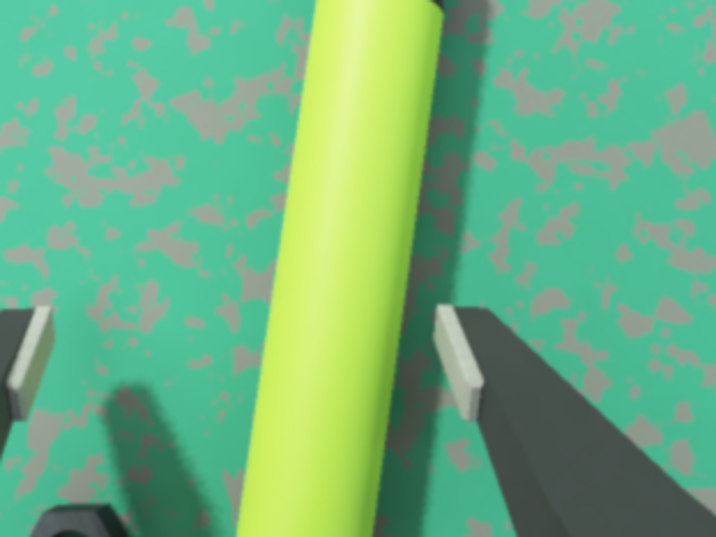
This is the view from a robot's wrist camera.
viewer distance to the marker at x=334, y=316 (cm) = 11.1
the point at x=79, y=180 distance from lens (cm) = 13.0
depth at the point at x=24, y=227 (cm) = 13.0
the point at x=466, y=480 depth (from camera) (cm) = 12.6
